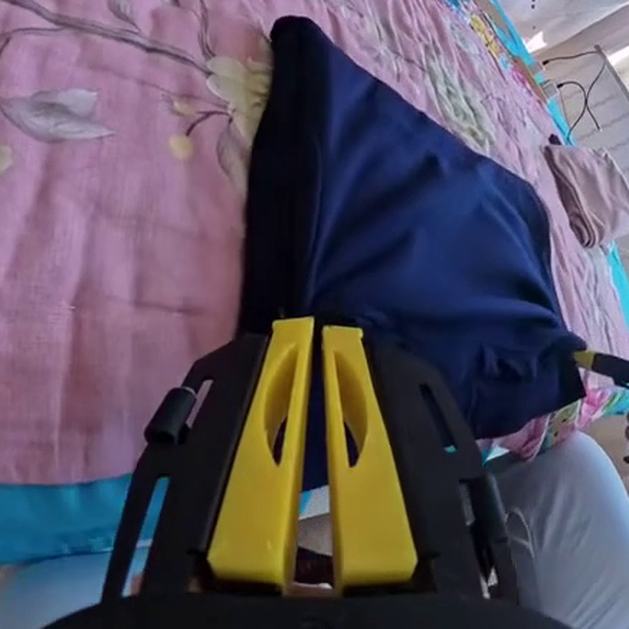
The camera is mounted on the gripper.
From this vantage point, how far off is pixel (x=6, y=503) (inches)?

5.2 in

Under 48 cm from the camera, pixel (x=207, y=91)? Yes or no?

Yes

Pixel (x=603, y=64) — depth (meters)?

1.576 m

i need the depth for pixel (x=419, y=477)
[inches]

2.9 in

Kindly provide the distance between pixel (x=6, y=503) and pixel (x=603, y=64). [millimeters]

2626 mm

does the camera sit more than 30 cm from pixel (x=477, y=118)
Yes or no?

Yes

